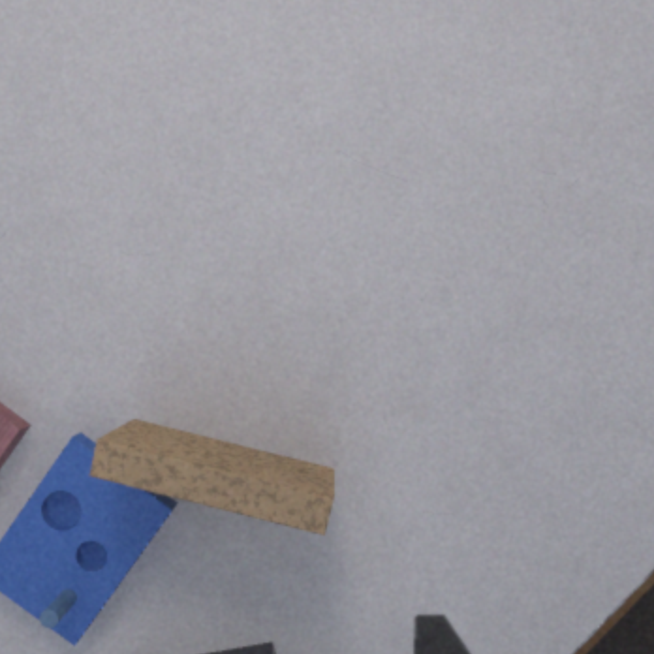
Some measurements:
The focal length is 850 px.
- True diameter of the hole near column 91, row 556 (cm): 1.4 cm
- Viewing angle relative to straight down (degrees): 1 degree
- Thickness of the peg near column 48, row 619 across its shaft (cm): 0.8 cm
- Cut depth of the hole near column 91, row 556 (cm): 0.7 cm
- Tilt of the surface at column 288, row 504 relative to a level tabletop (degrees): 0 degrees
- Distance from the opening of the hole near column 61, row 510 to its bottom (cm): 0.8 cm
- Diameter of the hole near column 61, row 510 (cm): 1.8 cm
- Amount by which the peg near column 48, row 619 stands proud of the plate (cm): 2.7 cm
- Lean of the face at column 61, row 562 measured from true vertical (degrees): 90 degrees
